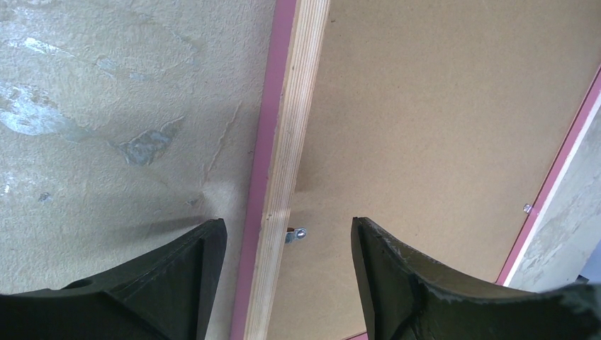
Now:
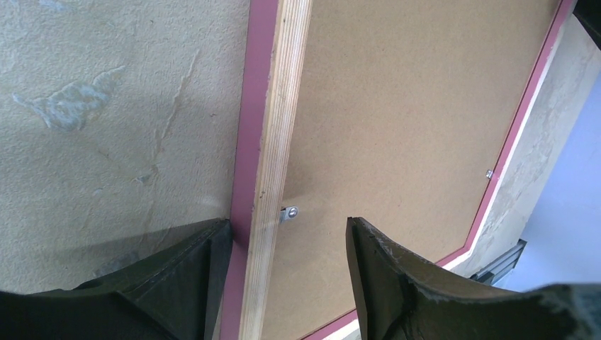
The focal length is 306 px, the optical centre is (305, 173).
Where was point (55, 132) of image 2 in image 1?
[132, 166]
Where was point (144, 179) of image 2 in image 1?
[192, 202]
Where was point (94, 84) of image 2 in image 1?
[161, 131]
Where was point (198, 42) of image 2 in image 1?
[241, 95]
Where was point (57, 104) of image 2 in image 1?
[134, 146]
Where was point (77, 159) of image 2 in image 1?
[145, 186]
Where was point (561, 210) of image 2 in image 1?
out of view
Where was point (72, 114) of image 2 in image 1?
[144, 153]
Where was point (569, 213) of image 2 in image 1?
out of view
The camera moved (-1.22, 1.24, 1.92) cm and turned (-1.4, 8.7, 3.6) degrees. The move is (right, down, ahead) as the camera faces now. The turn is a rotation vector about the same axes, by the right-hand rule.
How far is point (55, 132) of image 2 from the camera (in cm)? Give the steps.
Same point in image 1: (132, 166)
Lens distortion: small
Without the rotation = (132, 166) rotated by (1.4, -8.7, -3.6) degrees = (64, 171)
Disparity in y = 171 - 132 = 39 px
Pixels from centre = 171 - 173 = -2 px
Depth = (focal length · move down - pixels from centre · move ahead) / disparity = (306 · 1.24 - (-2) · 1.92) / 39 = (379.44 - (-3.84)) / 39 = 383.28 / 39 = 9.8 cm
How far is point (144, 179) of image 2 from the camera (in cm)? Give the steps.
Same point in image 1: (192, 202)
Lens distortion: small
Without the rotation = (192, 202) rotated by (1.4, -8.7, -3.6) degrees = (138, 205)
Disparity in y = 205 - 179 = 26 px
Pixels from centre = 205 - 173 = 32 px
Depth = (focal length · move down - pixels from centre · move ahead) / disparity = (306 · 1.24 - 32 · 1.92) / 26 = (379.44 - 61.44) / 26 = 318 / 26 = 12.2 cm
